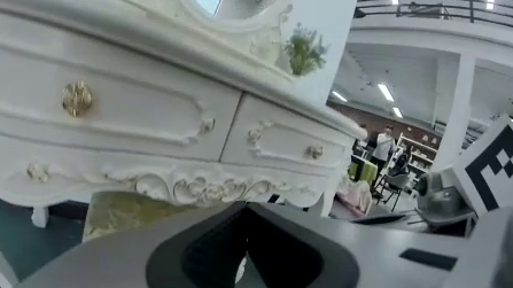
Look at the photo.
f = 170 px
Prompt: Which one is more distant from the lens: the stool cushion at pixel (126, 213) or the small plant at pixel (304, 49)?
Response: small plant

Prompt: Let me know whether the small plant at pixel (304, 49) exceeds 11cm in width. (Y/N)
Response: Y.

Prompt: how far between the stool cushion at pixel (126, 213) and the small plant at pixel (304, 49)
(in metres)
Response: 0.786

